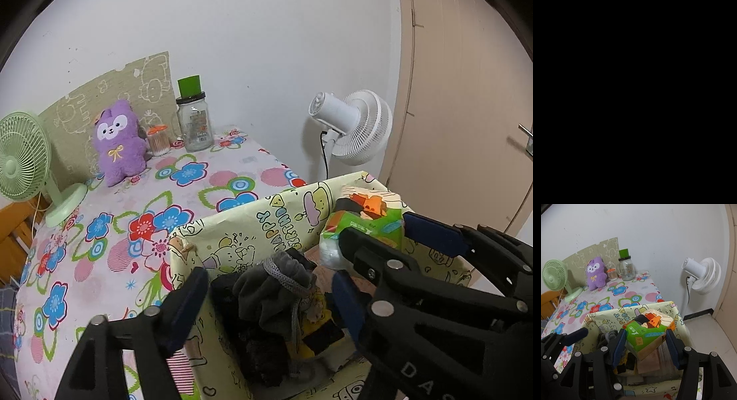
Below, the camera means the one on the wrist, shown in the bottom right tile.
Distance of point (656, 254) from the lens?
The camera is 60.0cm from point (656, 254).
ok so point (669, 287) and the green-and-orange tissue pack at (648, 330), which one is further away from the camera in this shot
Point (669, 287) is further.
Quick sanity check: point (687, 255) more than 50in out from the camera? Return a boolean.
false
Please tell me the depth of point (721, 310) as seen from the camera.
Close to 83.8cm.
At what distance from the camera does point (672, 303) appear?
Roughly 17.4cm.
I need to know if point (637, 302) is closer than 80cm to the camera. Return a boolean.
true
